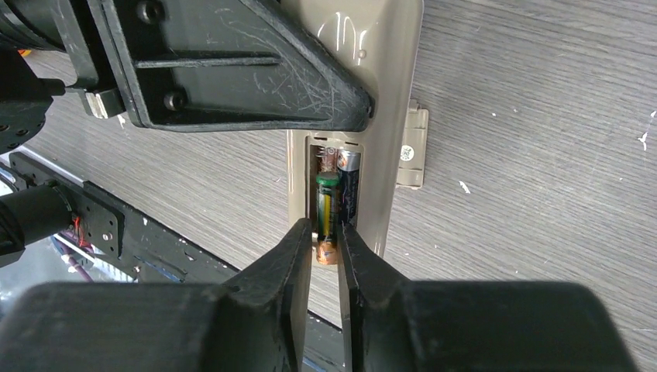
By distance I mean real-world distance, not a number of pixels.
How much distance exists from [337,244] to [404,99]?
2.78 inches

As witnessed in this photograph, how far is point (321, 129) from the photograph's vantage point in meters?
0.12

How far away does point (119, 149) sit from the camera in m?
0.36

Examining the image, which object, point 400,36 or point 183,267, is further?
point 183,267

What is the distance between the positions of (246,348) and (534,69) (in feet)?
0.69

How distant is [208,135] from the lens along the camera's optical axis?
0.30 metres

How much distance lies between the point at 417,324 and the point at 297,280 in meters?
0.07

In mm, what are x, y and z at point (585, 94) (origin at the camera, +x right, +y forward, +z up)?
(142, 185, 51)

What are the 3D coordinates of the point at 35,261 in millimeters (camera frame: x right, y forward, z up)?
(-470, 528, -119)

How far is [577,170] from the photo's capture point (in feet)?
0.65

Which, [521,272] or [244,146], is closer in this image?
[521,272]

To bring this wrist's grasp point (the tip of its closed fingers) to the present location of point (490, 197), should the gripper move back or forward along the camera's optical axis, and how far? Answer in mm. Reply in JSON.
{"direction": "forward", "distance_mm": 74}

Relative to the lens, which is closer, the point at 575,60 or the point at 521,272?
the point at 575,60

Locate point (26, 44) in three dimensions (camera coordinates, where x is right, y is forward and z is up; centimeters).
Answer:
(-13.4, 14.7, 6.3)

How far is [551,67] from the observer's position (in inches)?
7.36

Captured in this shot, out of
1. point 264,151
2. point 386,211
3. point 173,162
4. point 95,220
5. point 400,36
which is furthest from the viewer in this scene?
point 95,220

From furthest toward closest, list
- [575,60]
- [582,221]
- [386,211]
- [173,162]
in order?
[173,162], [582,221], [575,60], [386,211]

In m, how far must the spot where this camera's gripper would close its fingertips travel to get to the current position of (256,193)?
0.17

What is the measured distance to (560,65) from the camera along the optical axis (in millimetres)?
185

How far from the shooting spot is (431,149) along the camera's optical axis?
229 mm

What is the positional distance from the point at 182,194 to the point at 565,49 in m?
0.34

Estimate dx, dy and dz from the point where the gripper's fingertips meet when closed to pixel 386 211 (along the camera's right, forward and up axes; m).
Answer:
(0.027, -0.003, 0.006)

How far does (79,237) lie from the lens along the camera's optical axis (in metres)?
0.43

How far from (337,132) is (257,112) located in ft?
0.10

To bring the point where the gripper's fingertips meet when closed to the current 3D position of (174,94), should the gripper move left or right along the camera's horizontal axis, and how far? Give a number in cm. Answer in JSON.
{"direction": "left", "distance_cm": 5.5}

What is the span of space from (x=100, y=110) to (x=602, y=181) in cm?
25.4

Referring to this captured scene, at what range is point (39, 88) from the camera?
0.19m
